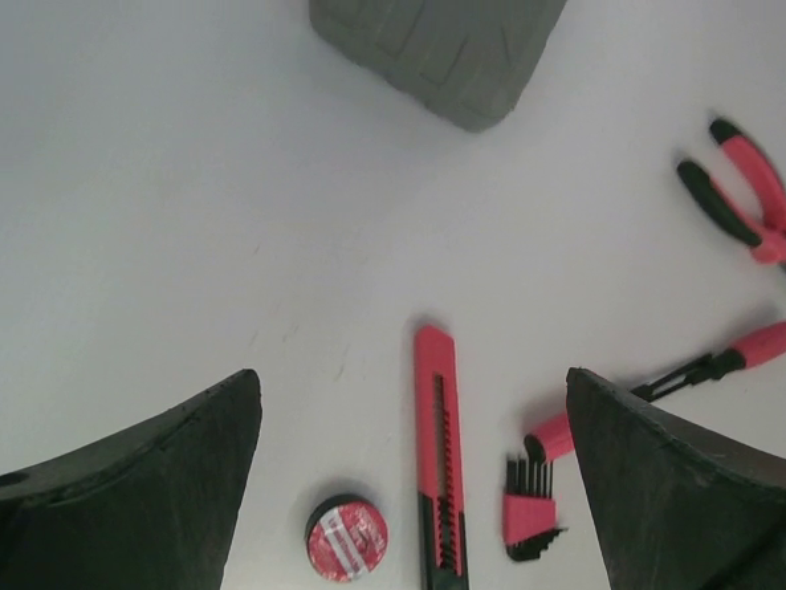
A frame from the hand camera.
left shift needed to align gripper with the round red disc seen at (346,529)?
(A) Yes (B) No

(A) Yes

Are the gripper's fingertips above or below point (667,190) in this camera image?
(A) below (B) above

(A) below

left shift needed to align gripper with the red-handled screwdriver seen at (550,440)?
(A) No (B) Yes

(A) No

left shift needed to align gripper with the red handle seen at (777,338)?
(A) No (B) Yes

(A) No

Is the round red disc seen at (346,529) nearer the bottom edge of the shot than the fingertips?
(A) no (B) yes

(B) yes

